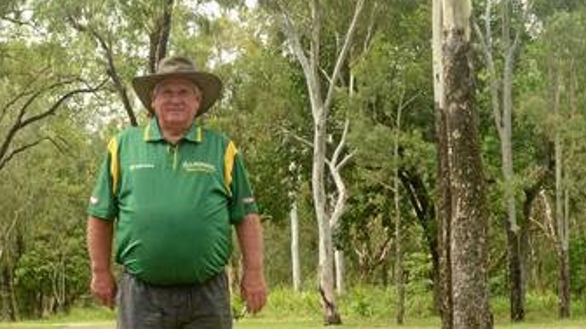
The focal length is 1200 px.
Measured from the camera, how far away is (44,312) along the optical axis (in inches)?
2708

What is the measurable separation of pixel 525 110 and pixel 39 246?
1266 inches

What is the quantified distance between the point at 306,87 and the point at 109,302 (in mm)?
33152

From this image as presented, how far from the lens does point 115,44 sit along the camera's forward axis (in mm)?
35672

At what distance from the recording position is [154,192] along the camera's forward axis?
17.0 ft

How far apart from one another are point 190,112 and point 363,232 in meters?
42.1

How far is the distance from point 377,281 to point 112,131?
49.3 ft

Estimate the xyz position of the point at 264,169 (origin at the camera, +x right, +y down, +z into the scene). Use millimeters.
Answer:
(-960, 174, 39916)

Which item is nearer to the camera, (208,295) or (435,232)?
(208,295)

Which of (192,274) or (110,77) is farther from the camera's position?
(110,77)

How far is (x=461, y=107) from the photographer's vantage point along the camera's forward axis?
35.0 feet

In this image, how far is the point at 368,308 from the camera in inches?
1567

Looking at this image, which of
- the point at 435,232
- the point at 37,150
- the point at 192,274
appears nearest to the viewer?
the point at 192,274

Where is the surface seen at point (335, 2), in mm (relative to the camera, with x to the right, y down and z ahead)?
(1178, -4488, 33258)

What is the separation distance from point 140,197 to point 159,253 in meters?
0.26

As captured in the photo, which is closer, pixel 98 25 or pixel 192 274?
pixel 192 274

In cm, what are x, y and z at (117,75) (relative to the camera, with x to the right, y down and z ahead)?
(-517, -262, 3516)

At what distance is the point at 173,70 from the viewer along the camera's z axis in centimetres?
541

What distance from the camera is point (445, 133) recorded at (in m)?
11.7

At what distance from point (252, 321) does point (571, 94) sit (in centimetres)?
1328

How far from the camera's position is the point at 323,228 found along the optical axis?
32.5 m

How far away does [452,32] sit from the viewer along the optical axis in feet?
35.5

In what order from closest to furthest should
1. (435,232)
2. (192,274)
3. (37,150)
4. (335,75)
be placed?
(192,274)
(335,75)
(435,232)
(37,150)
